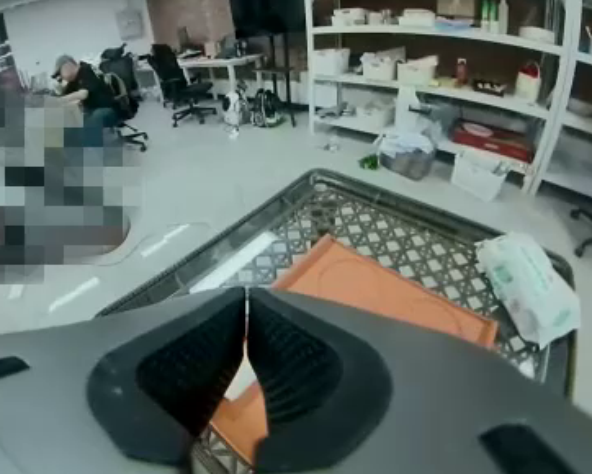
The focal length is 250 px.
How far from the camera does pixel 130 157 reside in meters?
1.980

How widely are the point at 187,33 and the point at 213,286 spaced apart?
4406 mm

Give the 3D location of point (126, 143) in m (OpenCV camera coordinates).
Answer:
(-1.970, -1.020, 2.285)

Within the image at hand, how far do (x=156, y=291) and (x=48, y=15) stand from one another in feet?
19.211

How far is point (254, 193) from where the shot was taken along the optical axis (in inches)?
66.64

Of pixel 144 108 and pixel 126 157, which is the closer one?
pixel 126 157

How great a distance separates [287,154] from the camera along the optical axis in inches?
81.69

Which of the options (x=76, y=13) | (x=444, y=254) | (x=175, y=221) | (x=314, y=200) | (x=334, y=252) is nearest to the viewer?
(x=334, y=252)

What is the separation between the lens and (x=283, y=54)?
2463 mm

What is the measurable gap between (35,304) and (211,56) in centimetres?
362.6

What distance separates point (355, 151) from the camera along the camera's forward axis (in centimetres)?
208.3

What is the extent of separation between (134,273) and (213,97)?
3539 mm

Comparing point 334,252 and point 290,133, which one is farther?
point 290,133

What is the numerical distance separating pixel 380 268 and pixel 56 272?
1.758m

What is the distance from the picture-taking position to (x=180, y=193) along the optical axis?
170.2 centimetres

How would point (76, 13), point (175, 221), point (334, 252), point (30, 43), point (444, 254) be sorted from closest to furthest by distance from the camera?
1. point (334, 252)
2. point (444, 254)
3. point (175, 221)
4. point (30, 43)
5. point (76, 13)

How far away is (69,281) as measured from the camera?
1.108 metres

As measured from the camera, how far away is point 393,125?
2037 mm

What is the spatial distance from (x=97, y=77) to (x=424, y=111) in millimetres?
2871

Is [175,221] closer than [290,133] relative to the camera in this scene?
Yes

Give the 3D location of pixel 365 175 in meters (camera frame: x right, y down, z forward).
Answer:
(0.525, -0.435, 1.800)

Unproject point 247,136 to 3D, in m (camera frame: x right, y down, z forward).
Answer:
(-0.489, -1.044, 2.386)

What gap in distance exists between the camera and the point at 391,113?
1988 mm
